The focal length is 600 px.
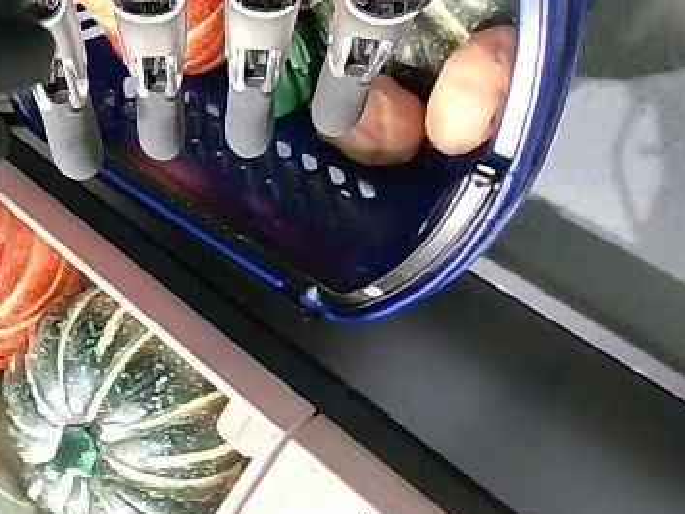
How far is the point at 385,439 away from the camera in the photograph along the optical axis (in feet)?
1.423

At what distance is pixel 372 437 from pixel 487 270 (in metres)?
0.424

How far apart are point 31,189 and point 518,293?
57.7 centimetres

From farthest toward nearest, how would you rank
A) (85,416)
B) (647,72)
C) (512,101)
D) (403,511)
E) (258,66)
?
(647,72) > (85,416) > (403,511) > (512,101) > (258,66)

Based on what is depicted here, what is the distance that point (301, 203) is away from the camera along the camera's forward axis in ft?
1.655

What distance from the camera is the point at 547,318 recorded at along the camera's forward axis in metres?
0.786

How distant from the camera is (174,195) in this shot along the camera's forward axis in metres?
0.473

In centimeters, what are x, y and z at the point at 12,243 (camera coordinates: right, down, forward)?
(-27.1, -1.3, 46.5)

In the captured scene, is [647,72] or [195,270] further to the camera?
[647,72]

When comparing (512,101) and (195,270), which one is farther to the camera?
(195,270)

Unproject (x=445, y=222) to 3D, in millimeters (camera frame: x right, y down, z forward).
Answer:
(54, -19, 359)

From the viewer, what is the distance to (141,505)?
1.394 ft

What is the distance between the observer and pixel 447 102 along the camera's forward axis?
1.544ft

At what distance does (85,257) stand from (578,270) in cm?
55.0

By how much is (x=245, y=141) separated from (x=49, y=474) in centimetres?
38.5

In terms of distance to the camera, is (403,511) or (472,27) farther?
(472,27)

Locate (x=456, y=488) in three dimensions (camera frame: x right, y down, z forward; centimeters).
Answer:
(7.3, 15.3, 42.4)

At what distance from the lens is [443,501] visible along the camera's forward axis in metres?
0.406

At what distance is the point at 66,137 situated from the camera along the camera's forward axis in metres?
0.155

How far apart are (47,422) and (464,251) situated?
1.139ft

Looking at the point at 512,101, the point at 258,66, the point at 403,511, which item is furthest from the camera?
the point at 403,511

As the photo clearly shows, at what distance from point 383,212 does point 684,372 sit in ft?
1.456

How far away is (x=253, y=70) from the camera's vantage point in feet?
0.529
